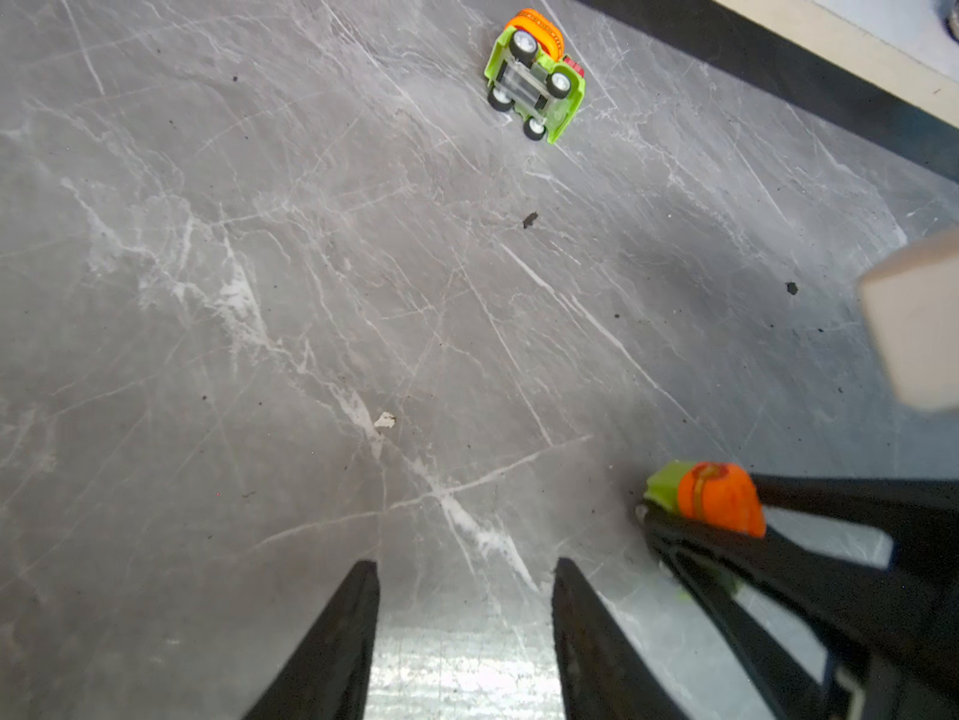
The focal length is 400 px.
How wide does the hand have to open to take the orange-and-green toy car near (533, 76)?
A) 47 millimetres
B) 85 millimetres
A)
